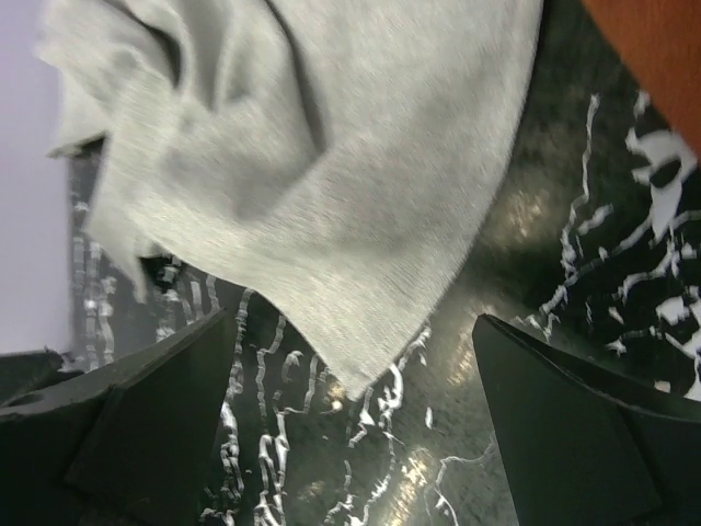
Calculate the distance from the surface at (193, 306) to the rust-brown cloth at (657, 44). 30.5 centimeters
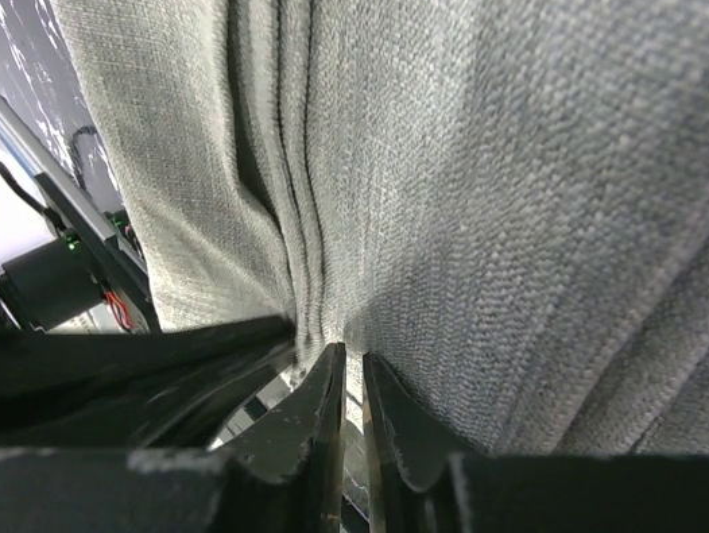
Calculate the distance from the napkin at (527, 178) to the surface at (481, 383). 4.5 centimeters
